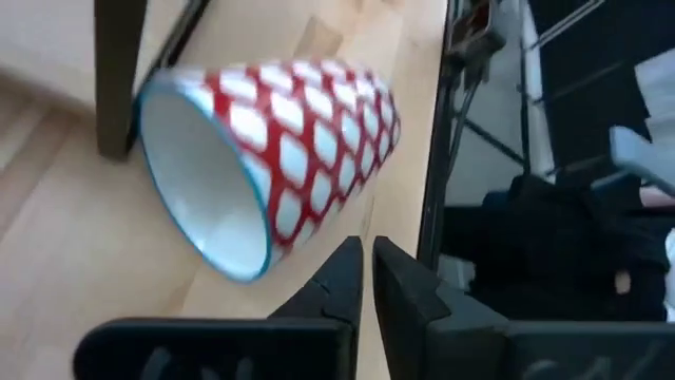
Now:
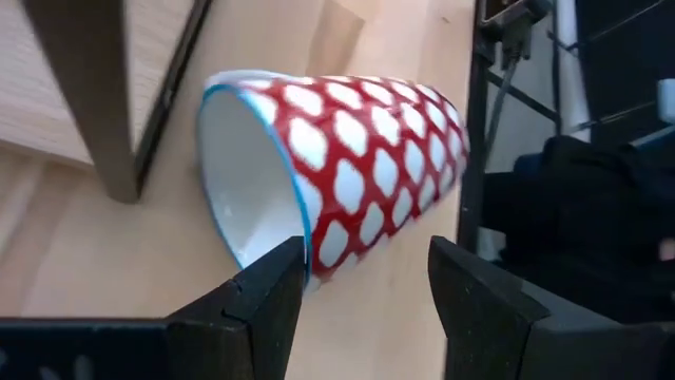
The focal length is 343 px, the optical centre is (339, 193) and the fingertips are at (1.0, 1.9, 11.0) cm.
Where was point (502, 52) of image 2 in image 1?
[465, 78]
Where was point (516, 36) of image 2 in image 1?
[477, 63]
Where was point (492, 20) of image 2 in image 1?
[456, 48]
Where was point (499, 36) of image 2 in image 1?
[463, 64]
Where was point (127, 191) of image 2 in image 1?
[117, 147]
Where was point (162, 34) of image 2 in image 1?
[165, 14]
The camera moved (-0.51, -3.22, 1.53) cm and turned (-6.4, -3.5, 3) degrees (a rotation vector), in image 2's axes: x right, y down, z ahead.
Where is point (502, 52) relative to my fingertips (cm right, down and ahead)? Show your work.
Same point in image 1: (465, 78)
Lens distortion: small
Corrected for the turn = (465, 78) rotated by (6.4, 3.5, -3) degrees = (488, 22)
Parallax in y = 22 - 52 = -30 px
Pixels from centre = 22 - 193 = -171 px
Depth = (focal length * move down - pixels from centre * move ahead) / parallax = (343 * (-3.22) - (-171) * 1.53) / (-30) = (-1104.46 - (-261.63)) / (-30) = -842.83 / (-30) = 28.1 cm
Right of the camera: about 13.5 cm
Down from the camera: about -11.7 cm
From the fingertips = (right, down, depth) - fingertips = (13.5, -11.7, 28.1) - (1.0, 1.9, 11.0) = (12.5, -13.6, 17.1) cm
Between the fingers? no
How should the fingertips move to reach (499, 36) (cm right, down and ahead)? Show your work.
Same point in image 1: (463, 64)
Lens distortion: small
Corrected for the turn = (463, 64) rotated by (6.4, 3.5, -3) degrees = (486, 7)
Parallax in y = 7 - 36 = -29 px
Pixels from centre = 7 - 193 = -186 px
Depth = (focal length * move down - pixels from centre * move ahead) / parallax = (343 * (-3.22) - (-186) * 1.53) / (-29) = (-1104.46 - (-284.58)) / (-29) = -819.88 / (-29) = 28.3 cm
Right of the camera: about 13.3 cm
Down from the camera: about -13.1 cm
From the fingertips = (right, down, depth) - fingertips = (13.3, -13.1, 28.3) - (1.0, 1.9, 11.0) = (12.3, -15.0, 17.3) cm
Between the fingers? no
